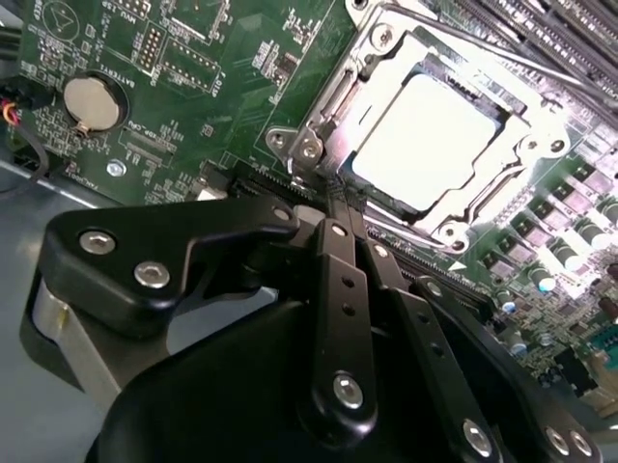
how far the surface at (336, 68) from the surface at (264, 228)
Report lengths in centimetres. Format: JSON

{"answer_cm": 6.9}

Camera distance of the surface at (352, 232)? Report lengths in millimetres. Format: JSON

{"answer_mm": 124}

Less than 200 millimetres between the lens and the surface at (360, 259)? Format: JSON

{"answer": true}

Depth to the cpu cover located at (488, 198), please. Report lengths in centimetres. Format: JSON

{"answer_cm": 15.7}

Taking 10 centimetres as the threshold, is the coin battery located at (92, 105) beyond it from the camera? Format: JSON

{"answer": true}

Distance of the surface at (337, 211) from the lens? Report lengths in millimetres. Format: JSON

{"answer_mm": 134}

